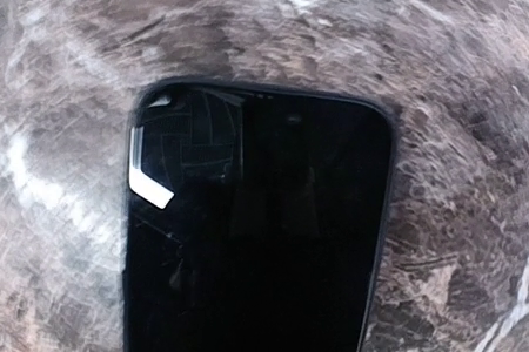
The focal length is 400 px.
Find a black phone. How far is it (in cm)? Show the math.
Position in the image: (259, 198)
Edge pixels: (126, 267), (373, 289)
Span in the image = √((373 − 126)² + (289 − 267)²) = 248 px
Real span ≈ 8.2 cm
Distance from the camera = focal length × real span ÷ span in the image = 400 × 8.2 ÷ 248 = 13.2 cm
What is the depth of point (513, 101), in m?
0.128
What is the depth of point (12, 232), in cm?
12.2
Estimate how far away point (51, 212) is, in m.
0.123
